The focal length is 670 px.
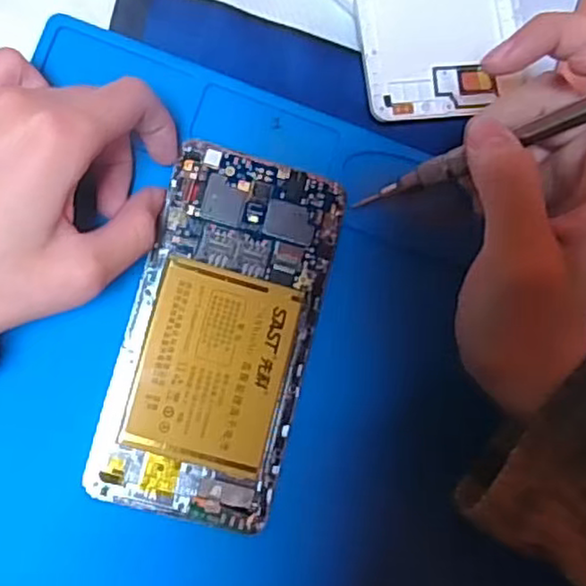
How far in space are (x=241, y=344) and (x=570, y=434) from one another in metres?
0.120

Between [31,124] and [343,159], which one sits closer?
[31,124]

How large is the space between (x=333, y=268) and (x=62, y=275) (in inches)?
4.61

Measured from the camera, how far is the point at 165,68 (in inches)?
10.58

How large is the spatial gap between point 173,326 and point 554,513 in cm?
15.3

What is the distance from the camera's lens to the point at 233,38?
27.8 cm

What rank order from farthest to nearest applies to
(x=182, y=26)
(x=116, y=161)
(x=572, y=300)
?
(x=182, y=26) → (x=116, y=161) → (x=572, y=300)

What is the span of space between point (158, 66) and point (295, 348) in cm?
12.7

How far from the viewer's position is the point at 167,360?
0.252 meters

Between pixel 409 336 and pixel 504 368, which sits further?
pixel 409 336

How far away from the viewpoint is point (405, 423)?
0.285 metres

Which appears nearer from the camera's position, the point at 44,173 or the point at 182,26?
the point at 44,173

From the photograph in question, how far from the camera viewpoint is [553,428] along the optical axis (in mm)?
252

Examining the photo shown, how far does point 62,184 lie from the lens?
198mm

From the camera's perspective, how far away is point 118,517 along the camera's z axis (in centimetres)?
25.1

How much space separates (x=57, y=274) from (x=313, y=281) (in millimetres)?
104

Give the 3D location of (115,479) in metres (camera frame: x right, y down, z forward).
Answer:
(-0.067, 0.069, 0.249)

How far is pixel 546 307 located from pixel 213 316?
0.376ft

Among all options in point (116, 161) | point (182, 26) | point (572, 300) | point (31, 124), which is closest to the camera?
point (31, 124)

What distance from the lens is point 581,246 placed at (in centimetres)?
21.7

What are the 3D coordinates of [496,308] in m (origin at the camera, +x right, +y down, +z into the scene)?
(0.065, 0.005, 0.229)

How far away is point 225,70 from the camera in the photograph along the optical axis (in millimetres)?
276

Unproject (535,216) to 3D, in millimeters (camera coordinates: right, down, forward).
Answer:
(72, -23, 212)
